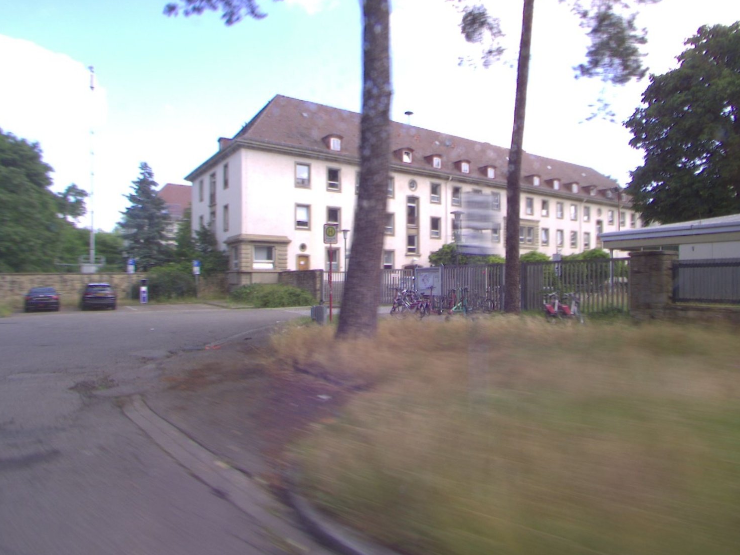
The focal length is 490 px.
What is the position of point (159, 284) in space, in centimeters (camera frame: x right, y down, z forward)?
(-1547, 46, 3756)

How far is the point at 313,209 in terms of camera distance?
143 feet

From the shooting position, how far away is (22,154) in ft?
195

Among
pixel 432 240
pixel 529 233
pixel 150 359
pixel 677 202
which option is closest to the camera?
pixel 150 359

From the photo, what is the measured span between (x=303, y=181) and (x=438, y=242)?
49.7 feet

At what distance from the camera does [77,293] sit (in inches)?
1467

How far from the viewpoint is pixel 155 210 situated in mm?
41221

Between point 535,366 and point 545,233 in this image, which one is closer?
point 535,366

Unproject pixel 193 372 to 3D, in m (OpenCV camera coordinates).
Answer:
(-3.16, 1.65, 9.11)

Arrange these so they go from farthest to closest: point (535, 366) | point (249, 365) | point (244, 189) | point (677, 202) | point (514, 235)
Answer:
point (244, 189)
point (677, 202)
point (514, 235)
point (249, 365)
point (535, 366)

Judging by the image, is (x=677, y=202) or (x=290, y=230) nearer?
(x=677, y=202)

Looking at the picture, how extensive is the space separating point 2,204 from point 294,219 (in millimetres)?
32631

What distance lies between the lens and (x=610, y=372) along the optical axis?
5.52 m

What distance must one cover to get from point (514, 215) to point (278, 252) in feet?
90.4

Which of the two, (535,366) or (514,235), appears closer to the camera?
(535,366)

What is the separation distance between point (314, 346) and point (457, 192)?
5126 cm

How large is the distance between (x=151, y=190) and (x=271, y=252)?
10851 millimetres

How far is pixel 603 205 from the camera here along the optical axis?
67035 mm

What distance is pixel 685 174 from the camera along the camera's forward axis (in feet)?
101

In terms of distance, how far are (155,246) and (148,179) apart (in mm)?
5504

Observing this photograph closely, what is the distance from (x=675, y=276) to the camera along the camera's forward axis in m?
14.4

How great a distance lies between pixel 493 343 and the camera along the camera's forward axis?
9457mm

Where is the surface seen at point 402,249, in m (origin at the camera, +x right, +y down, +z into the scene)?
(3.22, -2.62, 48.55)
